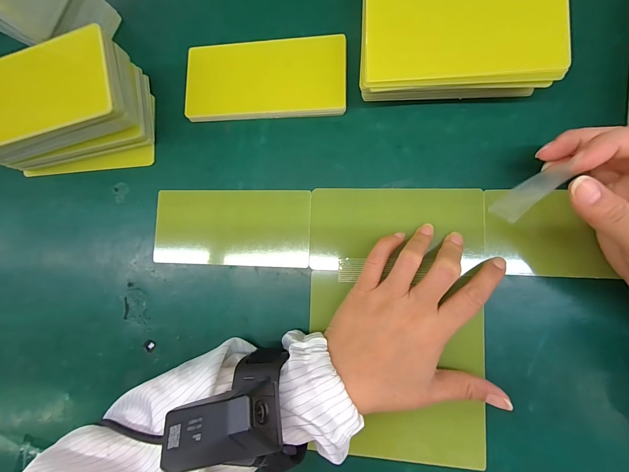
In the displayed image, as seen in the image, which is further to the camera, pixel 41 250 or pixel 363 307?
pixel 41 250

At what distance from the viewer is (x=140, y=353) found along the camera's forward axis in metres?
0.264

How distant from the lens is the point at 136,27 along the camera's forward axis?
0.986 ft

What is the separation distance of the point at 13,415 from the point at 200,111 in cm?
32.7

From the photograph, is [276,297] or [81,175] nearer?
[276,297]

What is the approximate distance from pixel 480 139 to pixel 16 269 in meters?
0.441

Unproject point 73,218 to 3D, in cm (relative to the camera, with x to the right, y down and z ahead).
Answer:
(-23.6, -1.7, 29.2)

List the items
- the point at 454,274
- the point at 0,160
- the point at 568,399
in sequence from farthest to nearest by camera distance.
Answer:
the point at 0,160, the point at 568,399, the point at 454,274

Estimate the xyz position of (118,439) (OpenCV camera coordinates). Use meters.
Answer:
(-0.129, 0.134, 0.197)

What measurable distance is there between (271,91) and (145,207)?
15.7cm

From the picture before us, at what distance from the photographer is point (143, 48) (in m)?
0.296

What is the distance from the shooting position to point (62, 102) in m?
0.286

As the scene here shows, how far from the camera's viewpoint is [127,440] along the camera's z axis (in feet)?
0.637

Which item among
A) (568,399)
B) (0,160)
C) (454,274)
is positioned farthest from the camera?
(0,160)

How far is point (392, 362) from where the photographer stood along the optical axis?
0.200 meters

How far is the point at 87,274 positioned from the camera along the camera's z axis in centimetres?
28.1

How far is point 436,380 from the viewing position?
212 millimetres

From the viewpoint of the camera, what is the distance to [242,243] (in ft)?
0.858

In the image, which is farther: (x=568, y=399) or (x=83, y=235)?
(x=83, y=235)

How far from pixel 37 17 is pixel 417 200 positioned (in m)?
0.340

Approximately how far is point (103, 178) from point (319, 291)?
23.6 centimetres

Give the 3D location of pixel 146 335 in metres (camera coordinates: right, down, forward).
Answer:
(-0.149, 0.088, 0.264)

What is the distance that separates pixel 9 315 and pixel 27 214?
0.098 meters
